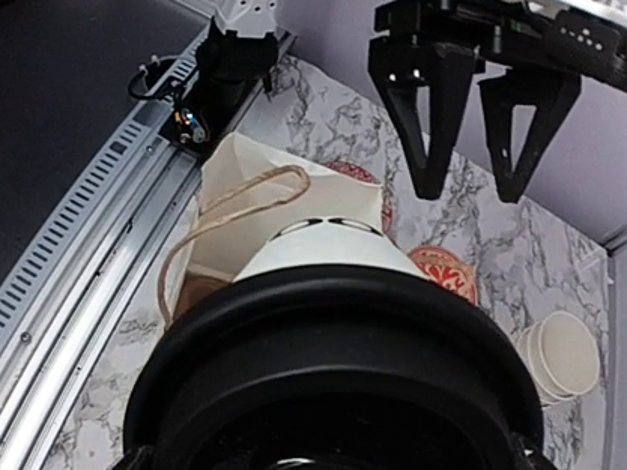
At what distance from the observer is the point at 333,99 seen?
786mm

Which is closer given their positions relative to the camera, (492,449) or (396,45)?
(492,449)

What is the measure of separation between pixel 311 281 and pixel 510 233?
78.4cm

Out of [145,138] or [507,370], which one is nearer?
[507,370]

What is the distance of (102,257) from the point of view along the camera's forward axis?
53.1cm

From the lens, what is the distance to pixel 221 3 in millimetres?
540

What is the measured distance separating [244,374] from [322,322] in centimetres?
1.6

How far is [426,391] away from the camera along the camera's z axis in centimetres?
7.6

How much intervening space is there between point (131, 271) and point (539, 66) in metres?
0.45

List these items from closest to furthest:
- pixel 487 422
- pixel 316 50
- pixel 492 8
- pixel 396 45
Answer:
pixel 487 422, pixel 492 8, pixel 396 45, pixel 316 50

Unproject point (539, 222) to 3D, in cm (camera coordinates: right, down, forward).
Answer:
(39.2, -1.9, 84.5)

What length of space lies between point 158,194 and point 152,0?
36.2 cm

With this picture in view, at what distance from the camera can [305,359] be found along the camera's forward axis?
7.7 cm

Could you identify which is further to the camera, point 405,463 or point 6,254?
point 6,254

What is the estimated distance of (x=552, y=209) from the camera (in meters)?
0.92

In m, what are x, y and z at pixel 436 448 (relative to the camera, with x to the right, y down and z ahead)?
(0.021, 0.036, 0.081)

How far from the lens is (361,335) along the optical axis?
82 mm

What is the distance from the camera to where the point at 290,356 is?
7.8 centimetres

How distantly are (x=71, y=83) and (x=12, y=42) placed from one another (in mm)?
119

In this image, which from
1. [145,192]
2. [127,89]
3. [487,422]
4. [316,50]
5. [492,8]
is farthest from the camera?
[316,50]

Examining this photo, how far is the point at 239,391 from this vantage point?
0.08 m

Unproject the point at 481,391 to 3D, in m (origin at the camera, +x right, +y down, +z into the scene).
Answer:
(0.029, 0.027, 0.083)

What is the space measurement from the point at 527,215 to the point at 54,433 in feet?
2.53
